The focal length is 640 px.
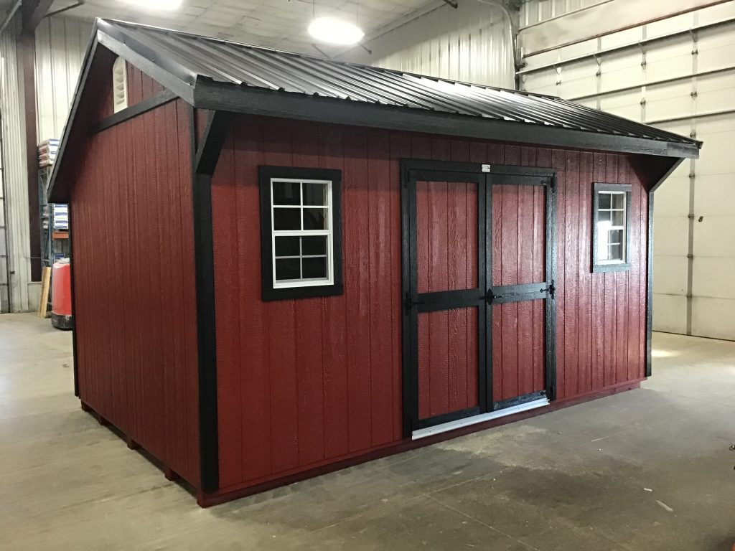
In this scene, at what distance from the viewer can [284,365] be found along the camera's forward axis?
4.44m

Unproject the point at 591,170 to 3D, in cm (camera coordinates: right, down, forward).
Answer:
(226, -107, 645)

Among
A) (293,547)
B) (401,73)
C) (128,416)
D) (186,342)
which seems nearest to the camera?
(293,547)

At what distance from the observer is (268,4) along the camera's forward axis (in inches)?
531

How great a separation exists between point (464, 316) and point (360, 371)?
1.17 metres

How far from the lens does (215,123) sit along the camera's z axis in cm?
375

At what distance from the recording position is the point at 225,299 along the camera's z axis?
13.6 feet

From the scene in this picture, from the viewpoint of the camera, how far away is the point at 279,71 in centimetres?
458

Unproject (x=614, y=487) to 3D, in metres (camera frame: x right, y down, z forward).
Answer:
(1.69, 1.45, 4.36)

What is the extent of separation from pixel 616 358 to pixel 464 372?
2298 mm

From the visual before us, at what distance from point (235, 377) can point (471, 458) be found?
1.96m

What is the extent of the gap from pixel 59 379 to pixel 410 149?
540 centimetres

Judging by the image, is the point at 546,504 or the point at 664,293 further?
the point at 664,293

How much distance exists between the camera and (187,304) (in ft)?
13.8

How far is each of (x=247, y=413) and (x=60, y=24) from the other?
1314 centimetres

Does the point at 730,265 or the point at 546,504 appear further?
the point at 730,265

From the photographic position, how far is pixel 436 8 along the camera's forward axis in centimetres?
1393

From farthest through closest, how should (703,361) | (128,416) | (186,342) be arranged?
(703,361)
(128,416)
(186,342)

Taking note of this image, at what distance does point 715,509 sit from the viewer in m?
4.02

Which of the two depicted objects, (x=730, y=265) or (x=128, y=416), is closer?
(x=128, y=416)

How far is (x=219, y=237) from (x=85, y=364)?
3.08 metres

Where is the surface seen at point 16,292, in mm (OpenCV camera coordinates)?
(-7579, 364, 13734)

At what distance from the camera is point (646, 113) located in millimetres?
10500
